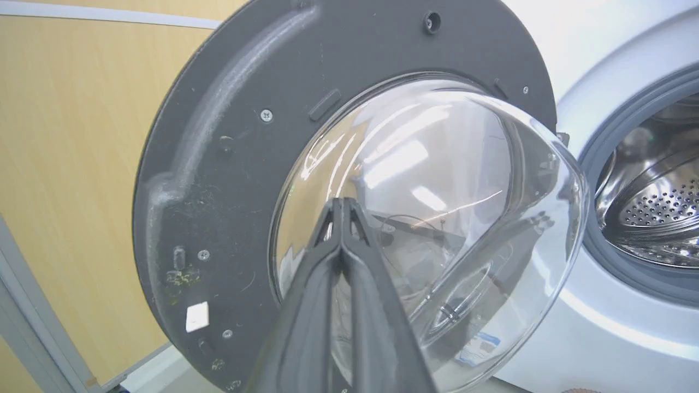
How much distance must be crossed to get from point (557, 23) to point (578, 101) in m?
0.11

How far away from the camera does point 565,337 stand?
17.45 inches

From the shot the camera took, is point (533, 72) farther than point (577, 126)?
No

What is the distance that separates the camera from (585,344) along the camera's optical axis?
16.80 inches

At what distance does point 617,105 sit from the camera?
12.79 inches

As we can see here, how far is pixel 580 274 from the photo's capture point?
41.1 centimetres

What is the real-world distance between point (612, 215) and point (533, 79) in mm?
279

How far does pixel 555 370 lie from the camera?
473mm

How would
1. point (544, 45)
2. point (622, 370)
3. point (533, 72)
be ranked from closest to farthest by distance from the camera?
1. point (533, 72)
2. point (544, 45)
3. point (622, 370)

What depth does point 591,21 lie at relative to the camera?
0.30 m

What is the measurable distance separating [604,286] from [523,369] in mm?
244

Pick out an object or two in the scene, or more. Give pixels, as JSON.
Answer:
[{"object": "wood panel", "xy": [65, 164]}]

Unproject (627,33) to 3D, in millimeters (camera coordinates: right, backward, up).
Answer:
(333, -286, 185)

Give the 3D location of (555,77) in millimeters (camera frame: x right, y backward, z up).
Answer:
(278, -338, 150)

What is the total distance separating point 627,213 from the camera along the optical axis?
374 millimetres

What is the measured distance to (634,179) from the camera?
359mm

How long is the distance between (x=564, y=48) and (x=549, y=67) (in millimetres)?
26

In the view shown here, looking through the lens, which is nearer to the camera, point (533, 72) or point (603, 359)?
point (533, 72)
